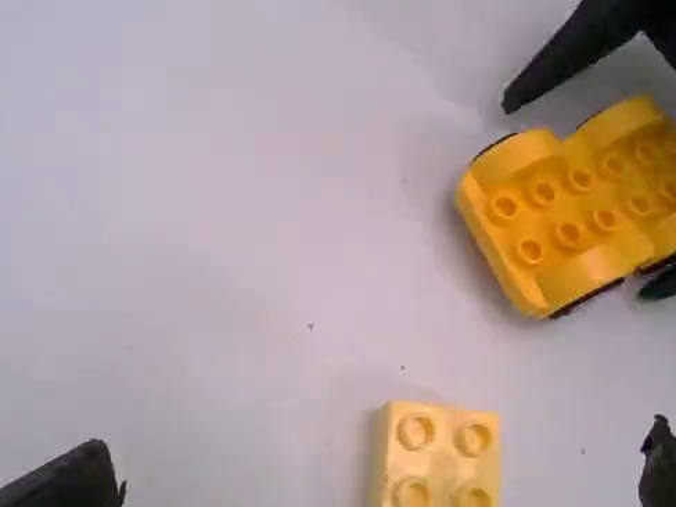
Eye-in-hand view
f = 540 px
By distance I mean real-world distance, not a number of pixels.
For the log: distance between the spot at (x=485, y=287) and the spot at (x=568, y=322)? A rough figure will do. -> 3 cm
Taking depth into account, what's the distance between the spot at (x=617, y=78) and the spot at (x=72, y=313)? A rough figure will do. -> 23 cm
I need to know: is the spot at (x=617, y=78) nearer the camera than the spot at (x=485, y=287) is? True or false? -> False
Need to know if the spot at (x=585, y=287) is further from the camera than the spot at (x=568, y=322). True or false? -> False
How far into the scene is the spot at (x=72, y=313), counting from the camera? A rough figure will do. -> 16 cm
